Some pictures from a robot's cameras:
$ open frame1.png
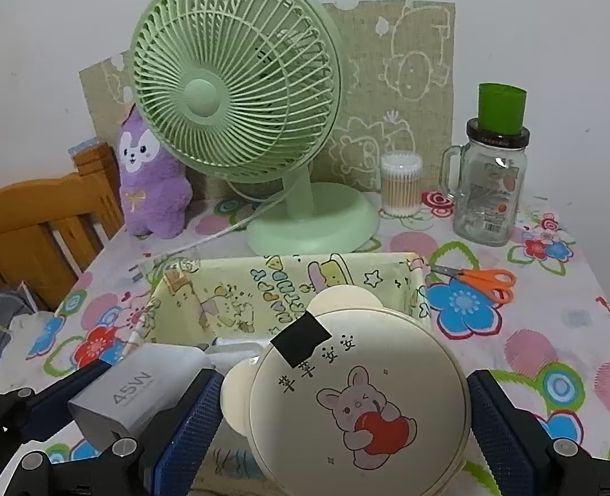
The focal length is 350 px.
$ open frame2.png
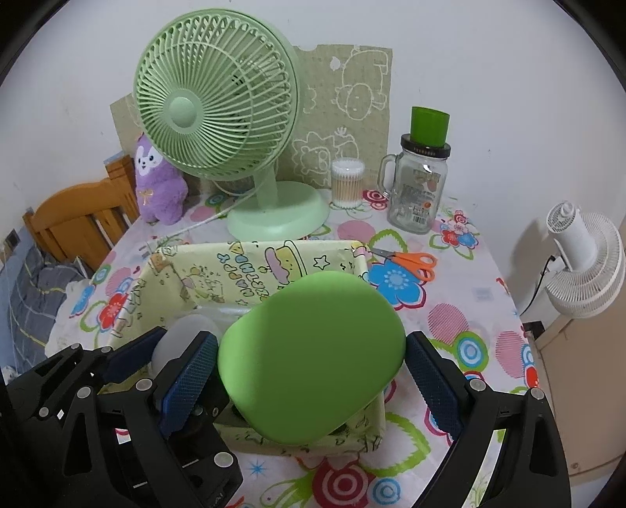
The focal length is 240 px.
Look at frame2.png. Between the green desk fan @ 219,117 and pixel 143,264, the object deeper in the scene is pixel 143,264.
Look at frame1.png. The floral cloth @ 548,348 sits two hundred fifty-six millimetres from the camera.
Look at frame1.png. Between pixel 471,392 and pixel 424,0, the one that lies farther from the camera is pixel 424,0.
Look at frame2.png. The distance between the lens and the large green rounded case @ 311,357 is one hundred one millimetres.
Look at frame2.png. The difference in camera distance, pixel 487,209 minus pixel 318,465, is two hundred ninety-nine millimetres.
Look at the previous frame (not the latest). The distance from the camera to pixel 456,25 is three hundred sixty-six millimetres.
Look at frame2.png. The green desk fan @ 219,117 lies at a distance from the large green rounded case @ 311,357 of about two hundred fourteen millimetres.
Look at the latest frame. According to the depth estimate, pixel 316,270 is two hundred seven millimetres from the camera.
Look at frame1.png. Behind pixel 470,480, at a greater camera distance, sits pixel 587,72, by one hundred fifty-eight millimetres.
